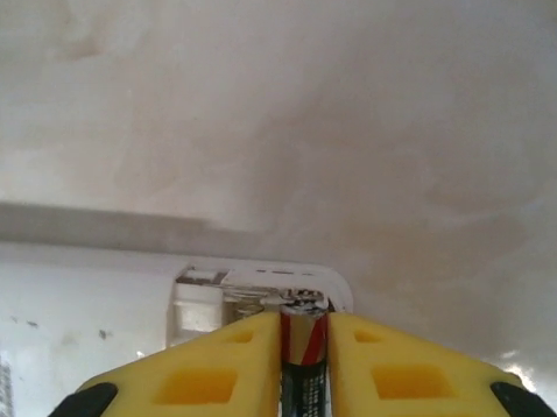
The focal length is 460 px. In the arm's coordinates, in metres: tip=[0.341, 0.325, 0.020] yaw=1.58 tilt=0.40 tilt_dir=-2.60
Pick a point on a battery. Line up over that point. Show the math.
Battery: at (304, 344)
Spot straight below the gripper: (306, 335)
Error right in the picture ≈ 0.000 m
Error up in the picture ≈ 0.000 m
Picture right, in the arm's axes = (cos(yaw), sin(yaw)) = (cos(1.58), sin(1.58)) = (-0.009, 1.000)
Picture up, in the arm's axes = (-sin(yaw), cos(yaw)) = (-1.000, -0.009)
Move = error right × picture right + error up × picture up = 0.000 × (-0.009, 1.000) + 0.000 × (-1.000, -0.009) = (0.000, 0.000) m
New position = tip + move = (0.341, 0.325) + (0.000, 0.000) = (0.341, 0.325) m
Length of the move = √(0.000² + 0.000²) = 0.000 m
Lined up before the move (within 0.02 m)? 0.000 < 0.02, so yes
